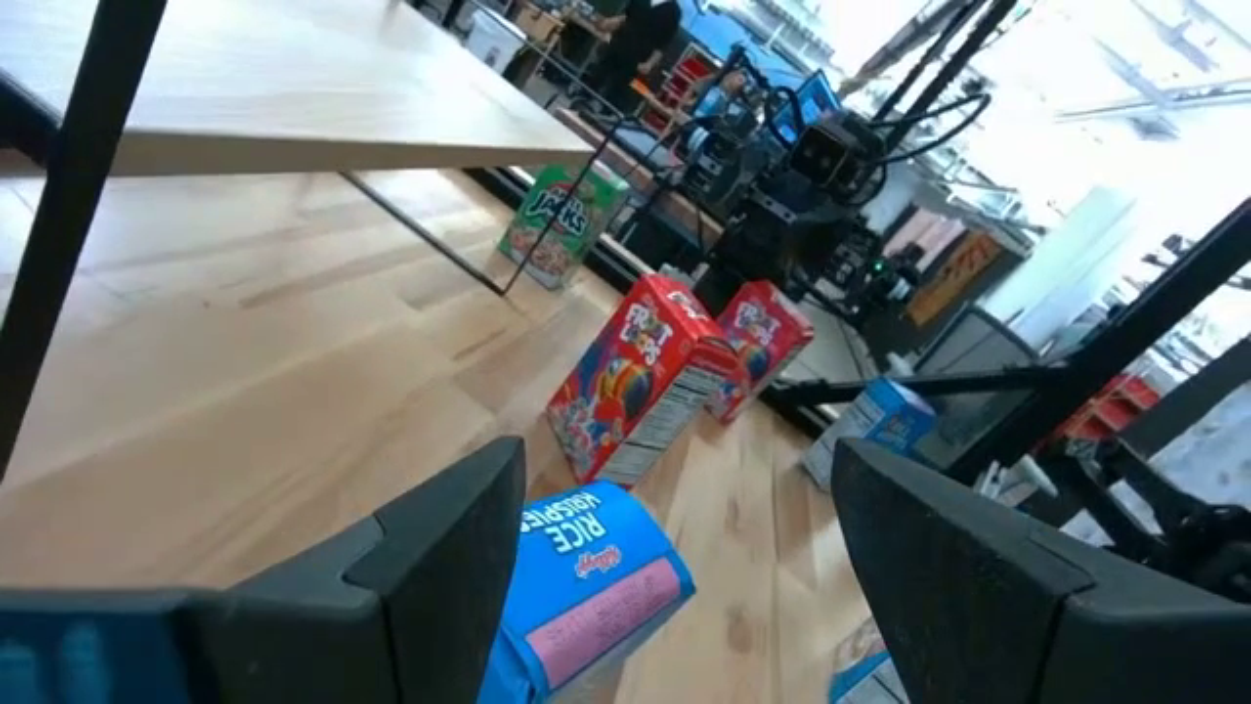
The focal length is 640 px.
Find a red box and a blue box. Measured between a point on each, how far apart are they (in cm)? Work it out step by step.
Red box: at (653, 368), depth ≈ 37.3 cm
Blue box: at (601, 585), depth ≈ 14.3 cm
Difference across the image ≈ 5.0 cm
Depth difference = 37.3 − 14.3 = 23.0 cm
Total distance = √(difference across the image² + depth difference²) = √(5.0² + 23.0²) = 23.5 cm
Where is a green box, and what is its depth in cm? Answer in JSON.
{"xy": [593, 206], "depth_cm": 58.6}
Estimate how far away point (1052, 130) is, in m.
4.06
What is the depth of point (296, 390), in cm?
31.5
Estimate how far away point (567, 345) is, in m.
0.55
